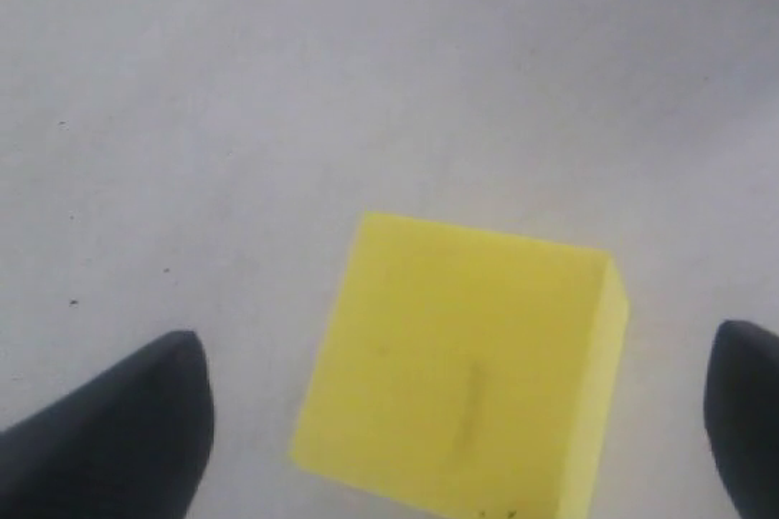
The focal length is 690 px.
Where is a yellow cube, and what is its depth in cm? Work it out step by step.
Position in the image: (461, 390)
Opposite edges: (429, 511), (514, 237)
Size in the image = sqrt((514 - 429)^2 + (511 - 237)^2) = 287 px
Physical size: about 5.8 cm
Distance from the camera = focal length * physical size / size in the image = 690 * 5.8 / 287 = 13.9 cm
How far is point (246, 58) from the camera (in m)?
0.28
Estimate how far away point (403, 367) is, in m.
0.15
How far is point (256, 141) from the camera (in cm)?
26.4
